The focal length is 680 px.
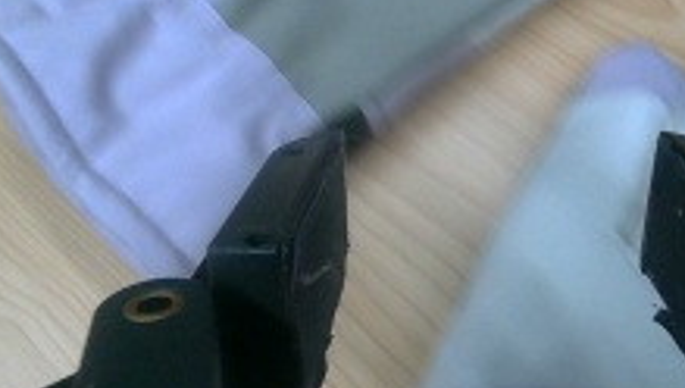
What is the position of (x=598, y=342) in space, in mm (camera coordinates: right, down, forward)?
(54, 31, 140)

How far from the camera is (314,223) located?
3.36 inches

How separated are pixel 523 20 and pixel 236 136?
4.23 inches

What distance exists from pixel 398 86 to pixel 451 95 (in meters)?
0.028

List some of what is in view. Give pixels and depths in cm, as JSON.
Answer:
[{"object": "lavender glove", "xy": [580, 298], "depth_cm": 14.5}]

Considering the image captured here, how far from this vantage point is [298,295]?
76 mm

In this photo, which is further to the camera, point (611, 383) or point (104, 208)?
point (104, 208)

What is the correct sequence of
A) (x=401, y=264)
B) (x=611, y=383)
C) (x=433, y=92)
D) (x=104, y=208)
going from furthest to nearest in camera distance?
(x=433, y=92)
(x=401, y=264)
(x=104, y=208)
(x=611, y=383)

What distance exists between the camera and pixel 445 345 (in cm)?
16.1

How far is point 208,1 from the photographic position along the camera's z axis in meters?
0.205

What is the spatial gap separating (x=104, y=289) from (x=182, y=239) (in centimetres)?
4.5

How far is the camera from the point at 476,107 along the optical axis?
21.4 cm

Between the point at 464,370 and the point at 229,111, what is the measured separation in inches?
3.62

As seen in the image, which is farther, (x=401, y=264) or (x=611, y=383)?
(x=401, y=264)

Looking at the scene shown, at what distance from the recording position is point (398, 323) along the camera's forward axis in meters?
0.190

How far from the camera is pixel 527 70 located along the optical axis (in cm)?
21.7

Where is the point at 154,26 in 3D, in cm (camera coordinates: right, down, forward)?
(-5.4, -4.9, 20.4)

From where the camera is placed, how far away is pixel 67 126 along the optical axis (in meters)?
0.187
